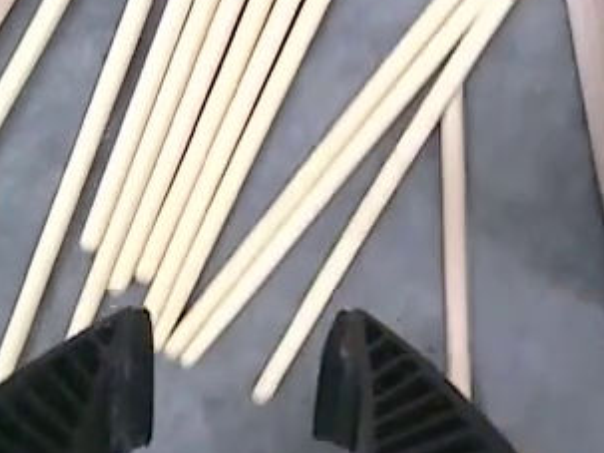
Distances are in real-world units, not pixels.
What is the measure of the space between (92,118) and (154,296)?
52mm

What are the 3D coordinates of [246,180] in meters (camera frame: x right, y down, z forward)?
(-0.015, -0.012, 0.237)

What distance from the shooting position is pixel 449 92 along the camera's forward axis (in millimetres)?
233

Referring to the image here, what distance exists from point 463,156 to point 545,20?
0.040m

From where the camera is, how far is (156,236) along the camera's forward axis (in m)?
0.236

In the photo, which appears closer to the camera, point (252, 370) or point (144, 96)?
point (144, 96)

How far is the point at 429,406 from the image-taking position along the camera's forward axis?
0.112 m

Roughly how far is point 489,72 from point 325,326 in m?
0.082

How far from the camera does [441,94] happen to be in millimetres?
233

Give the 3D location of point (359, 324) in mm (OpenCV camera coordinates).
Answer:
(8, 14, 131)

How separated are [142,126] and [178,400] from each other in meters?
0.081

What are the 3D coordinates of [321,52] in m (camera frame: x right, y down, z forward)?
(0.005, -0.044, 0.228)

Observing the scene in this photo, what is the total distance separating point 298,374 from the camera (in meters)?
0.259

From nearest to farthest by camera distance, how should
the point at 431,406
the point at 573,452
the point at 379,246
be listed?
the point at 431,406 < the point at 379,246 < the point at 573,452

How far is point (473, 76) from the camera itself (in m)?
0.237

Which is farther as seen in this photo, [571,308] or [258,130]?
[571,308]

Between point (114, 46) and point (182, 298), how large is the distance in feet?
0.233

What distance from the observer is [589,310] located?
266 mm

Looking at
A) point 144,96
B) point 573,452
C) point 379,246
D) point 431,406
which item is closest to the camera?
point 431,406

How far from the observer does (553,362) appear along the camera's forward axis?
0.885 ft

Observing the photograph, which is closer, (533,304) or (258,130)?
(258,130)

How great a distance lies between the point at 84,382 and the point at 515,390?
183mm

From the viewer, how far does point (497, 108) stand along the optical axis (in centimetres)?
24.1
